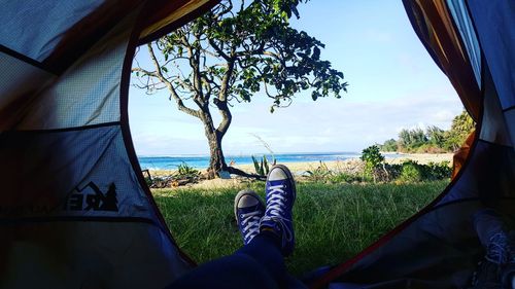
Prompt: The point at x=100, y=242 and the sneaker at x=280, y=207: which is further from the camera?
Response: sneaker at x=280, y=207

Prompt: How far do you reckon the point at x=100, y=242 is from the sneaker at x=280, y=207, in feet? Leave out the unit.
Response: 1.6

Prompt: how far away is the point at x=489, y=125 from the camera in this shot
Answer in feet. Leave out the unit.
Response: 4.6

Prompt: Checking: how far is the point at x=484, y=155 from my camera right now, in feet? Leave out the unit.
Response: 4.6

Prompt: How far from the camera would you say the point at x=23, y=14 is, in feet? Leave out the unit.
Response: 4.2

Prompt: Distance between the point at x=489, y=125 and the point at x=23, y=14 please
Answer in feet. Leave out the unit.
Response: 3.7

